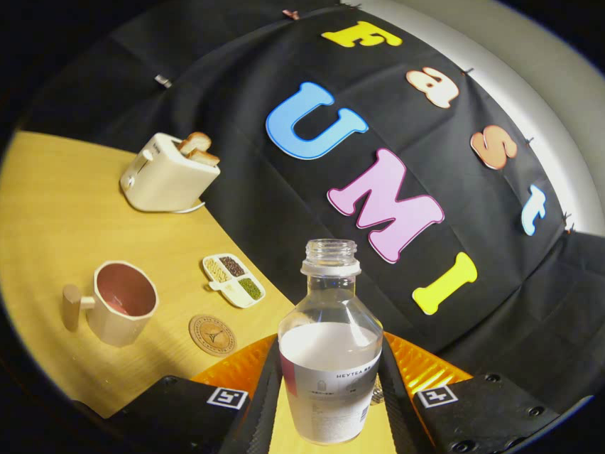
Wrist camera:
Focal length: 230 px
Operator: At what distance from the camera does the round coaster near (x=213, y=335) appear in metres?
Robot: 0.312 m from the camera.
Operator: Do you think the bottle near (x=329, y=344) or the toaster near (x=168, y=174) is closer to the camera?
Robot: Looks like the bottle.
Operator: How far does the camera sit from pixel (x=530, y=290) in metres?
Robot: It's about 0.614 m away.
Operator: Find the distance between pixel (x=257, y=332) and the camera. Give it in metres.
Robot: I'd say 0.402 m.
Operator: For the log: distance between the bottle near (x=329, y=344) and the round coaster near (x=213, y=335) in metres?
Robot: Best guess: 0.297 m.
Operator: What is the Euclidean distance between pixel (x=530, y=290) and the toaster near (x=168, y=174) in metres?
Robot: Roughly 1.365 m in a straight line.
